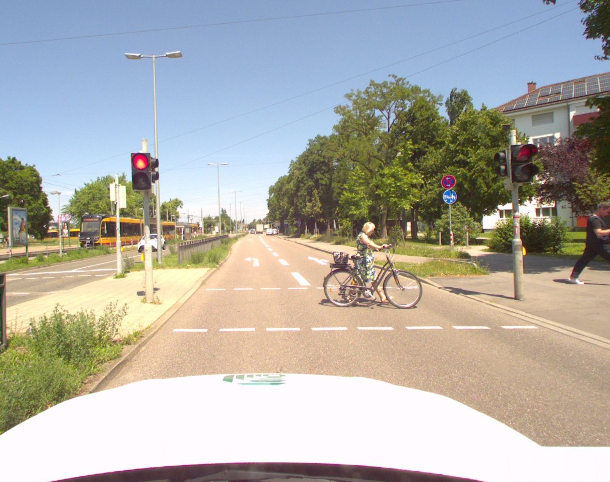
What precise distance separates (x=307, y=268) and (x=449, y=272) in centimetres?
519

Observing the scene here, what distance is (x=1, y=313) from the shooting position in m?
4.06

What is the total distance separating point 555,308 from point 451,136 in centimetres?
2725

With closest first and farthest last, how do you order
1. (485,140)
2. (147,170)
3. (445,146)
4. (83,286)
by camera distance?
(147,170), (83,286), (485,140), (445,146)

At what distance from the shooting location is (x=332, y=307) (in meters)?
7.66

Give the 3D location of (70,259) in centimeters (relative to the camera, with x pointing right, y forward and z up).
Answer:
(-1419, 2140, -114)

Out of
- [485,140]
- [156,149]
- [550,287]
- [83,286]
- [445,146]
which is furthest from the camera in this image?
[445,146]

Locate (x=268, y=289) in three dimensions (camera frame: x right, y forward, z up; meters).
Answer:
(-1.00, 9.69, -1.19)

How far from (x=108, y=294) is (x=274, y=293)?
12.6ft

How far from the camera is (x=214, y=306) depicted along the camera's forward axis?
7523 millimetres

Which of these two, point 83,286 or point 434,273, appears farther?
point 434,273

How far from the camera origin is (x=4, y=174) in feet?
185

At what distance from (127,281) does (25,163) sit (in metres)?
78.6

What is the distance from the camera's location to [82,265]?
18784 millimetres

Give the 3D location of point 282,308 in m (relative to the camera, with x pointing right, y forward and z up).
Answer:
(-0.49, 7.31, -1.25)

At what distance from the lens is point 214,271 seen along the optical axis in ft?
44.9

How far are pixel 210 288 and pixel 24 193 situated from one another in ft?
221

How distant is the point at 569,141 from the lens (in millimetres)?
34379

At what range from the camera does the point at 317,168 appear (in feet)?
209

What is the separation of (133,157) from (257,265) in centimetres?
957

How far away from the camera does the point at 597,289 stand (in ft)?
29.4

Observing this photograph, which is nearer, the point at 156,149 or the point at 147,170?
the point at 147,170

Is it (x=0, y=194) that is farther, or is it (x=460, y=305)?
(x=0, y=194)
